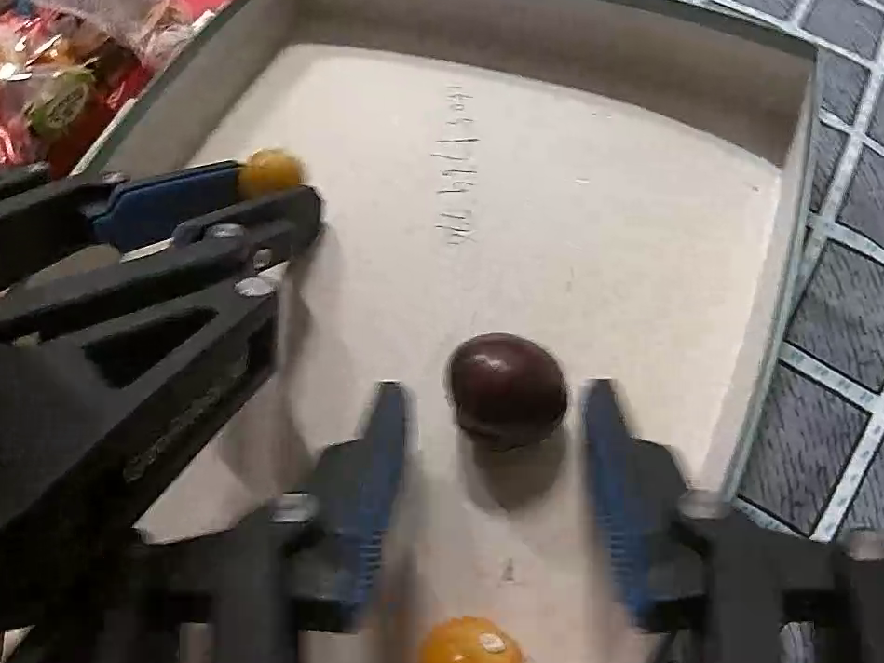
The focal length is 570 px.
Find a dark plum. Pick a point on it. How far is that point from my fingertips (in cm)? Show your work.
Where the fingertips would meet: at (498, 414), depth ≈ 12.9 cm
Dark plum: at (508, 390), depth ≈ 11.5 cm
Forward = object depth - fingertip depth = 11.5 - 12.9 = -1.4 cm
Right of the fingertips ≈ 0.2 cm
Down from the fingertips ≈ -0.9 cm
Distance = √(forward² + right² + down²) = √((-1.4)² + 0.2² + (-0.9)²) = 1.7 cm
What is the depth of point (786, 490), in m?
0.118
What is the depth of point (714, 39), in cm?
15.5
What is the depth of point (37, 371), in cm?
6.1
